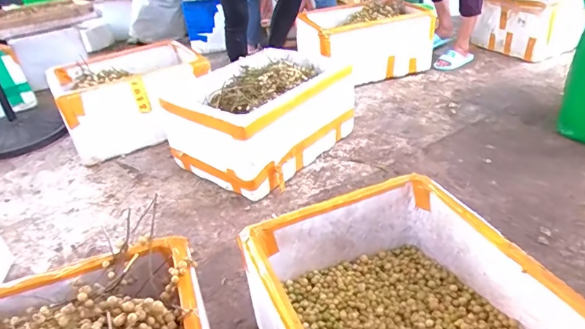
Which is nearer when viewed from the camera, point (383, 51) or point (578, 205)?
point (578, 205)

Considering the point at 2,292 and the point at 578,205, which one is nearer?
the point at 2,292

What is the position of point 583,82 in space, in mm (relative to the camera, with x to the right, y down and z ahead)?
(950, -267, 1376)

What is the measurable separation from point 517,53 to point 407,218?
4.902 feet

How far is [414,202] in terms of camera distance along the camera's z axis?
942 millimetres

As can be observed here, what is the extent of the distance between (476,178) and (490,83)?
2.260ft

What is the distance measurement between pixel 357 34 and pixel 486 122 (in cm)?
63.7

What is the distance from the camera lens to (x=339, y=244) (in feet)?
3.030

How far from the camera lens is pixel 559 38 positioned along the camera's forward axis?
1.938m

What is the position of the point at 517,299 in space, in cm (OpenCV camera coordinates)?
(39.8, 23.9, 74.5)

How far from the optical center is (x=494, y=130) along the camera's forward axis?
1549mm

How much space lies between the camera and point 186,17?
88.35 inches

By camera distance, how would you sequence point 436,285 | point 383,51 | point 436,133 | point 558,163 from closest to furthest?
1. point 436,285
2. point 558,163
3. point 436,133
4. point 383,51

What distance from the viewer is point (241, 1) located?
5.081ft

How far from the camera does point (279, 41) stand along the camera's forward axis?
1.876 m

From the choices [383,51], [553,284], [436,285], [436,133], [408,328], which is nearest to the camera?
[553,284]

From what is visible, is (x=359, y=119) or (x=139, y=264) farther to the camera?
(x=359, y=119)

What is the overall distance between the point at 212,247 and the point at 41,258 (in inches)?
18.17

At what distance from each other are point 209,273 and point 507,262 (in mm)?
684

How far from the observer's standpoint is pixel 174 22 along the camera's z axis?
8.631 feet

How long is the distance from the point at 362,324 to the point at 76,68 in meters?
1.238

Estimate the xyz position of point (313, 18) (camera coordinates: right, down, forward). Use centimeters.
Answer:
(10.7, -72.6, 209.6)

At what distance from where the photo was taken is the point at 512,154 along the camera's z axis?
143.1cm
